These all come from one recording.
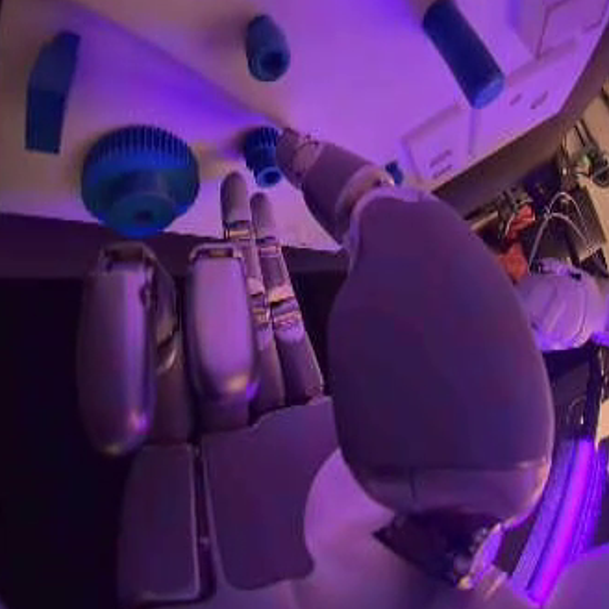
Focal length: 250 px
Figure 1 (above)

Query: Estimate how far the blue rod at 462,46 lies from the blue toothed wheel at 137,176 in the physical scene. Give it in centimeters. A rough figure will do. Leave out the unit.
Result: 14
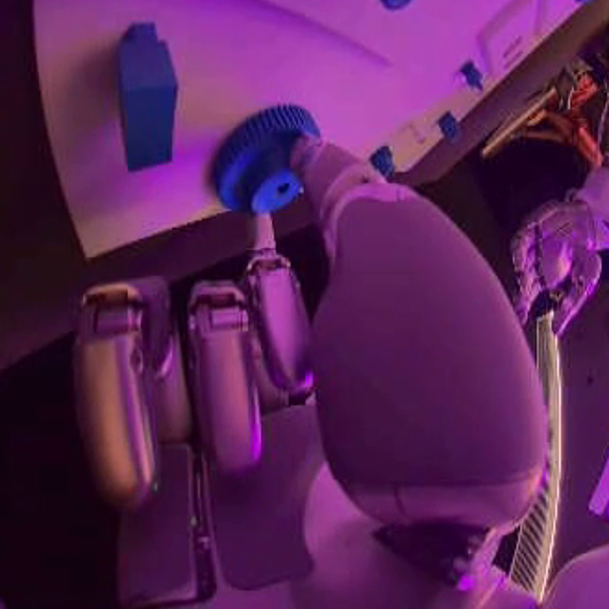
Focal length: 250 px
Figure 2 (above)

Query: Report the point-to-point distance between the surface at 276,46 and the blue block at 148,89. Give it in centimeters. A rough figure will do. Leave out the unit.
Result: 5
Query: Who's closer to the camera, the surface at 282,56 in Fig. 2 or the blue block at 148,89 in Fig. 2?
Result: blue block at 148,89 in Fig. 2
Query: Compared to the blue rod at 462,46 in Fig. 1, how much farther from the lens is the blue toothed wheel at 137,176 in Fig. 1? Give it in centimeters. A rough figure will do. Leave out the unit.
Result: 4
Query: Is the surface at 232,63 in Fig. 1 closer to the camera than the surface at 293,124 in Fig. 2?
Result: yes
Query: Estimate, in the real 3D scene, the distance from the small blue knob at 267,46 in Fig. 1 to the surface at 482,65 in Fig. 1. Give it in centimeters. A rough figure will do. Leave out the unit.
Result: 7
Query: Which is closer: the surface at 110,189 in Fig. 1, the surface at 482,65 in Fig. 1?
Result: surface at 482,65 in Fig. 1
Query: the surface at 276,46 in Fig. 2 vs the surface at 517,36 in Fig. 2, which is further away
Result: surface at 517,36 in Fig. 2
